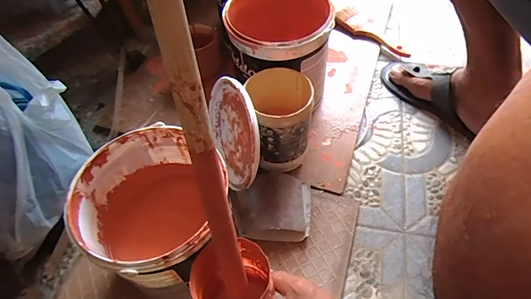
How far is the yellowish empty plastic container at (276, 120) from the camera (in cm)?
59.6
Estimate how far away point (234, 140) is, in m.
0.570
